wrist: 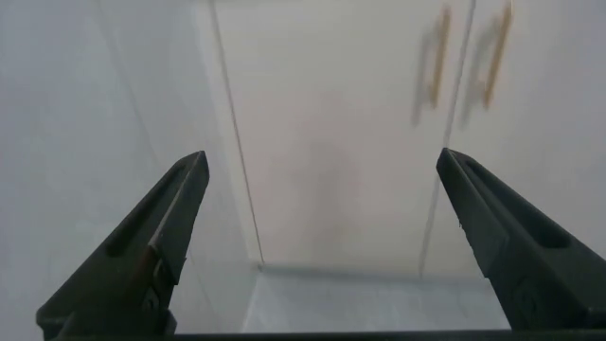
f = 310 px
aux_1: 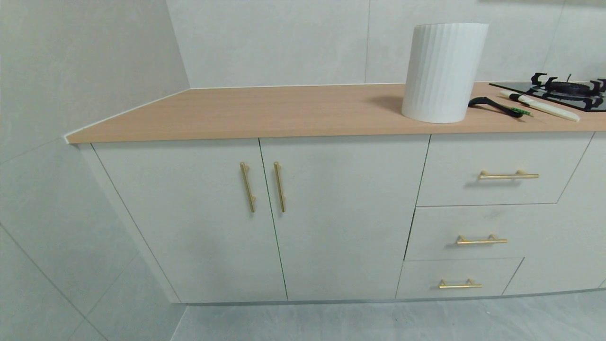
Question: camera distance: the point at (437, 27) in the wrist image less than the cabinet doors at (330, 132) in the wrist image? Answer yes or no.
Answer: yes

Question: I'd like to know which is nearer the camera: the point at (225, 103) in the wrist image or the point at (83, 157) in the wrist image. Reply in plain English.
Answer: I'd say the point at (83, 157) in the wrist image.

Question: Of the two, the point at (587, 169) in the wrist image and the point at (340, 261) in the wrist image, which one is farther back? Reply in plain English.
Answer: That would be the point at (340, 261) in the wrist image.

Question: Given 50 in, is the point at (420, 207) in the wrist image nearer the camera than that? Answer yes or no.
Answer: yes

